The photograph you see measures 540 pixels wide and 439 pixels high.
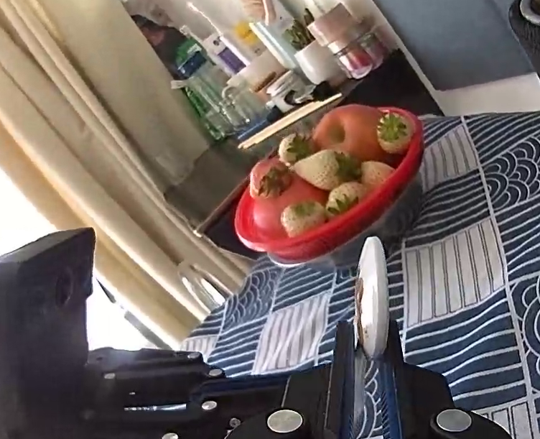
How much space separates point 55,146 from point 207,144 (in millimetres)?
389

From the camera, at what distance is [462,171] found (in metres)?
0.355

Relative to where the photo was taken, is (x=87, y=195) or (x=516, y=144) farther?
(x=87, y=195)

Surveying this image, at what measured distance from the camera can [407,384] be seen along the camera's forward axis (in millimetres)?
86

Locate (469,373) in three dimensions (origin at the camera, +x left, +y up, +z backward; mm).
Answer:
(-104, -84, -208)

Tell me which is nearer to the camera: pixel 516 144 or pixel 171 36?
pixel 516 144

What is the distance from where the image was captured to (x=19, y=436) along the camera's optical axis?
0.145 meters

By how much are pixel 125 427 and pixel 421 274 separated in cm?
22.0

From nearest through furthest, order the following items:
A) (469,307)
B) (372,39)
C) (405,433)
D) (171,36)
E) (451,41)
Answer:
(405,433)
(469,307)
(451,41)
(372,39)
(171,36)

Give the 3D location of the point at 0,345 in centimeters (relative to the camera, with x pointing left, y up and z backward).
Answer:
(10.6, -4.6, -14.2)

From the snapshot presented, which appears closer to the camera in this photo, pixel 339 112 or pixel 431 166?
pixel 339 112

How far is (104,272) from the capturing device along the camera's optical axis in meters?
1.067

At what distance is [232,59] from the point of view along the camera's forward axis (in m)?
0.848

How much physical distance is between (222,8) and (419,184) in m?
0.667

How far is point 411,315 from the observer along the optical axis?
27.5cm

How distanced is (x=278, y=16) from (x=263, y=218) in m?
0.428

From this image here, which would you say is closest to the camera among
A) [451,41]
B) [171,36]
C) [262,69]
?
[451,41]

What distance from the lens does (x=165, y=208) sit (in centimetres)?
103.0

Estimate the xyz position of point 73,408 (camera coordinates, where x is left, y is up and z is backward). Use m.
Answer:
(0.093, -0.083, -0.175)

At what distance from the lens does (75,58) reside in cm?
95.6

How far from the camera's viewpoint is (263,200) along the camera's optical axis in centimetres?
36.7

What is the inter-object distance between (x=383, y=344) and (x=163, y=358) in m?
0.166
